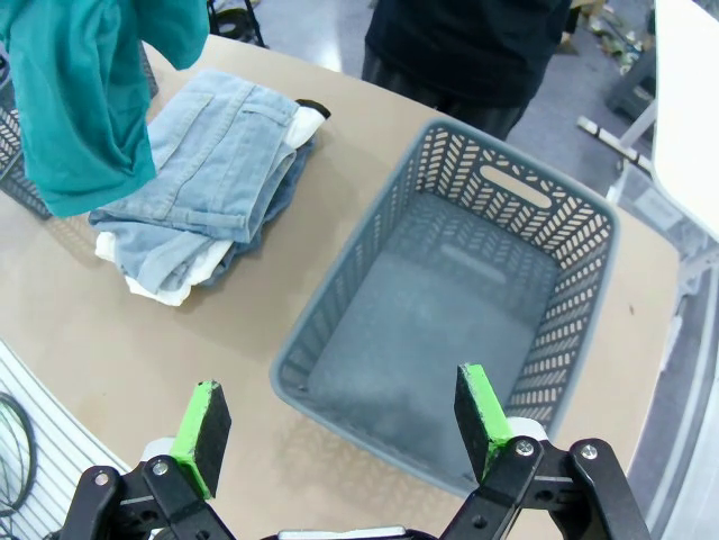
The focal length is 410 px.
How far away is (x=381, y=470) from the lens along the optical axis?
15.26 inches

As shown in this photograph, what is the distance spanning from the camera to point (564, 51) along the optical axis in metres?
1.91

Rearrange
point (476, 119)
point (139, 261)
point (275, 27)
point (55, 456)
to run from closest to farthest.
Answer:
point (139, 261) → point (55, 456) → point (476, 119) → point (275, 27)

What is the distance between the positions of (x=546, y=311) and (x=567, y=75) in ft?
6.60

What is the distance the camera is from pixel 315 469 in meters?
0.39

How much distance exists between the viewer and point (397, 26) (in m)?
0.60

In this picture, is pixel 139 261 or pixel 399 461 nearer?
pixel 399 461

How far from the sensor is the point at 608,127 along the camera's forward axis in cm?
170.7

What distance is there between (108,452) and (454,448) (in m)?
0.50

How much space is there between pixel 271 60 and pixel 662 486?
186.3cm

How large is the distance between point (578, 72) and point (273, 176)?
2.19 meters

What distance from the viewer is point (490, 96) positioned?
0.64 meters

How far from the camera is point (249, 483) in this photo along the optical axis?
14.90 inches

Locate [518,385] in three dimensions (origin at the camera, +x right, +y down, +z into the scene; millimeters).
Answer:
(168, 112, 402)

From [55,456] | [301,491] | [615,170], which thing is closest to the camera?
[301,491]

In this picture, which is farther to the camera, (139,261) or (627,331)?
(627,331)

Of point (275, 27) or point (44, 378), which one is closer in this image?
point (44, 378)

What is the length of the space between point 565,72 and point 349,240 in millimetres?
2174

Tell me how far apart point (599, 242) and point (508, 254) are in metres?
0.12

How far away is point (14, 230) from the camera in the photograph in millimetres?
469

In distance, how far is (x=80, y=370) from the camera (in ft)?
1.34

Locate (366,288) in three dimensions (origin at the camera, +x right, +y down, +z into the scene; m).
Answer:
(0.007, 0.010, 0.447)

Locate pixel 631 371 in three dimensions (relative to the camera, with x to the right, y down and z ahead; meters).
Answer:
(0.339, 0.115, 0.423)
